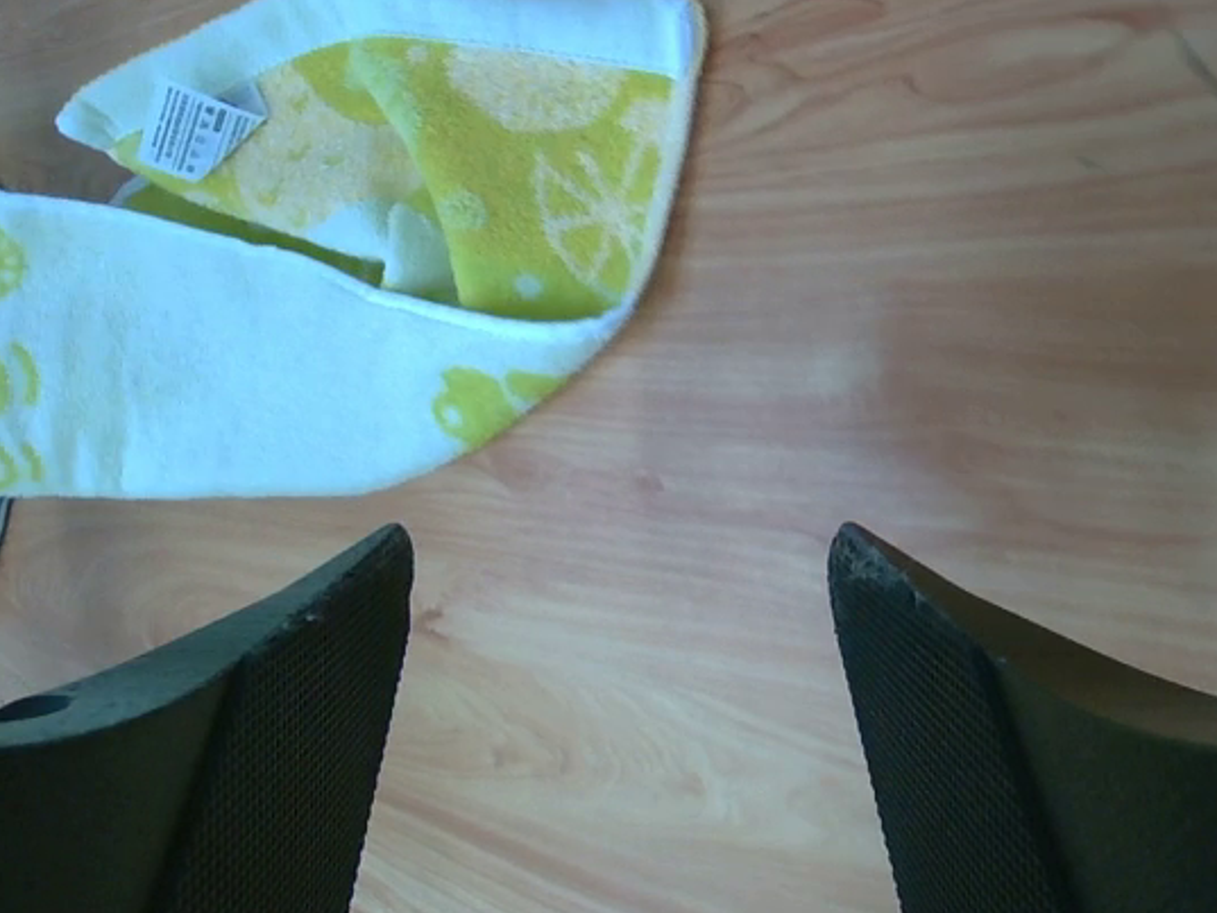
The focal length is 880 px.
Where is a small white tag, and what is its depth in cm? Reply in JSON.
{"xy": [193, 132], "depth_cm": 28.1}
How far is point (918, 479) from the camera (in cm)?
20.7
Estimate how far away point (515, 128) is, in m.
0.24
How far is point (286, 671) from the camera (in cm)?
9.4
